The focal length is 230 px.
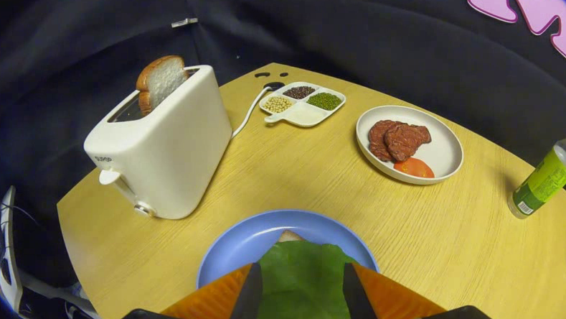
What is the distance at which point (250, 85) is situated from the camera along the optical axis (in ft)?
2.04

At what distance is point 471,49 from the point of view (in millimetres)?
330

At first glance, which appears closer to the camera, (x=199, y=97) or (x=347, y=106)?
(x=199, y=97)

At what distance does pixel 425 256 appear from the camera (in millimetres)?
236

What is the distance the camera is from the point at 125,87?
0.71 metres

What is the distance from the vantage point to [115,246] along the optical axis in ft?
0.93

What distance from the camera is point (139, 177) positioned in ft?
0.78

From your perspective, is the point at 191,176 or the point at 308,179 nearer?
the point at 191,176

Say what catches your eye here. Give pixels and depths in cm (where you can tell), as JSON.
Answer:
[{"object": "leafy greens", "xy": [303, 289]}, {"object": "bread", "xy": [290, 236]}, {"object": "toaster", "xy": [163, 146], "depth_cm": 24.8}, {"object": "blue plate", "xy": [242, 246], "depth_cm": 26.3}]

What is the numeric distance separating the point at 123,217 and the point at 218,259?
21.7cm

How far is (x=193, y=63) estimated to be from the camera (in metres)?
0.87

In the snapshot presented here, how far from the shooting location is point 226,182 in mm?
362

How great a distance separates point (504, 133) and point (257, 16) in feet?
2.81

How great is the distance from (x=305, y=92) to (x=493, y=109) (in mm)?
465

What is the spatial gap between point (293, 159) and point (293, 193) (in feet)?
0.26

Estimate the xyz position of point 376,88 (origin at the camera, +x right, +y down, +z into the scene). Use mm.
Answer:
(254, -233, 589)

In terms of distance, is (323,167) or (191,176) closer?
(191,176)

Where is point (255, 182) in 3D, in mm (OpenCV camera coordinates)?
(-43, 40, 356)
